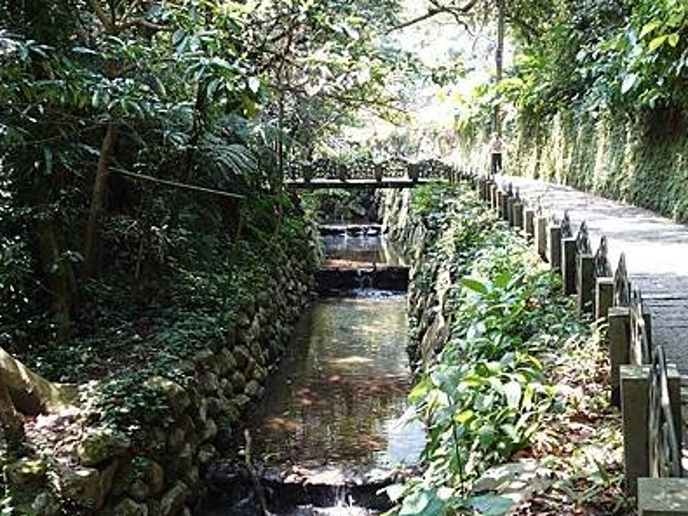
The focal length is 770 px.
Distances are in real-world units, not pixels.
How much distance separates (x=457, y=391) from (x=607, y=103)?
10315mm

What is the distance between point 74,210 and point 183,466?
3.27 metres

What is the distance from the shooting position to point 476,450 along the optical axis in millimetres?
4402

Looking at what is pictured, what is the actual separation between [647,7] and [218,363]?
6587mm

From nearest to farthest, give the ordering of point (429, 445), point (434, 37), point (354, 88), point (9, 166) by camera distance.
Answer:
point (429, 445) < point (9, 166) < point (354, 88) < point (434, 37)

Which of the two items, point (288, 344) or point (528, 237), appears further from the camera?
point (288, 344)

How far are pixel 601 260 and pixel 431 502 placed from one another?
3131mm

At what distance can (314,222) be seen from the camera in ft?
76.3

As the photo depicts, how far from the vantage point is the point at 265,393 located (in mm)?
11574

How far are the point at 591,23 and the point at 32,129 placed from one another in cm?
1204

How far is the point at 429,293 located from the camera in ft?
43.3

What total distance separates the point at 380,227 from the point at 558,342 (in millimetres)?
26707

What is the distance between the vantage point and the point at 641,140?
14322 mm

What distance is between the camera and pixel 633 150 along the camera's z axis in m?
15.0

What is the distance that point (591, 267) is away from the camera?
5904mm

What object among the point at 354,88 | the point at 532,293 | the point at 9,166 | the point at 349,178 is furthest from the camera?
the point at 349,178

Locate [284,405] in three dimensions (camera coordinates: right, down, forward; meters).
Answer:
(-0.84, 2.11, 10.96)

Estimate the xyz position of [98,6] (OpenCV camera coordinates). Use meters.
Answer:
(-2.56, -2.62, 8.36)

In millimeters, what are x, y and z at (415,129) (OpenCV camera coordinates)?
(3812, -6764, 41348)

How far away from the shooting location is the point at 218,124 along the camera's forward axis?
38.8ft

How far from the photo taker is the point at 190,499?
306 inches

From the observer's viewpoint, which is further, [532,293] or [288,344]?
[288,344]

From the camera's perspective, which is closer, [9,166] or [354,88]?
[9,166]
